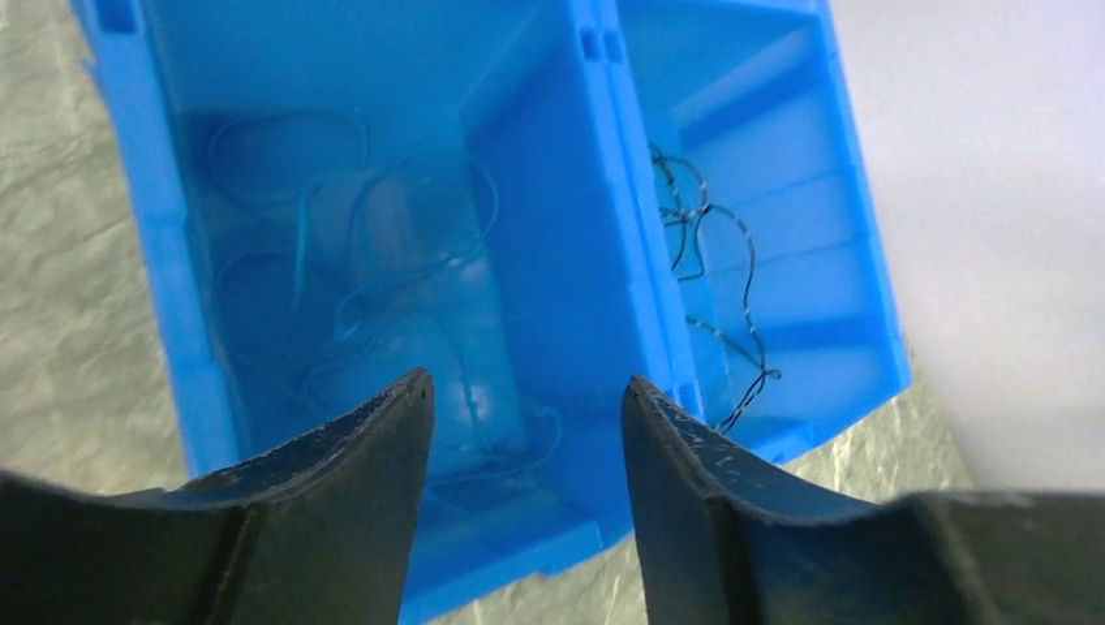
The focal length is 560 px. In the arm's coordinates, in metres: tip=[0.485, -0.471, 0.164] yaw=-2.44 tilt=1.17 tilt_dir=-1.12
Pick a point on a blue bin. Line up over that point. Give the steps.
Blue bin: at (396, 192)
Where the gripper would land: (393, 404)
Offset right in the picture: about -0.008 m
Offset up in the picture: about 0.101 m
Picture right, in the arm's axes = (cos(yaw), sin(yaw)) = (cos(-2.44), sin(-2.44)) = (-0.764, -0.645)
Picture up, in the arm's axes = (-sin(yaw), cos(yaw)) = (0.645, -0.764)
Move = offset right * picture right + offset up * picture up = -0.008 * (-0.764, -0.645) + 0.101 * (0.645, -0.764) = (0.071, -0.072) m
Target = tip + move = (0.485, -0.471) + (0.071, -0.072) = (0.556, -0.543) m
Length of the move = sqrt(0.071^2 + (-0.072)^2) = 0.101 m
Lined up before moving (within 0.02 m)? 0.101 >= 0.02, so no
